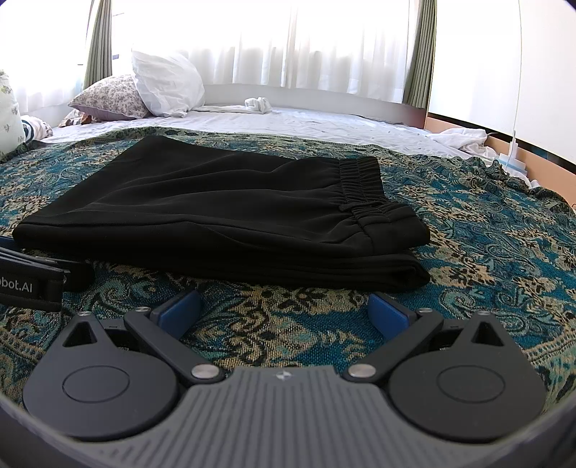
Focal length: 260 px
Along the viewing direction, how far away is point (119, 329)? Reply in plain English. That's 0.073 meters.
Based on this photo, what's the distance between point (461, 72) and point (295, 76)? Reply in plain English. I get 1.022 meters.
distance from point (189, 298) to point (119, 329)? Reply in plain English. ~0.050 meters
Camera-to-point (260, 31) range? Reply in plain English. 1.357 meters.
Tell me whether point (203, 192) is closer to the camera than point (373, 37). Yes
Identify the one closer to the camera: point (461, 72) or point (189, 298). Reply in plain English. Pretty sure it's point (189, 298).
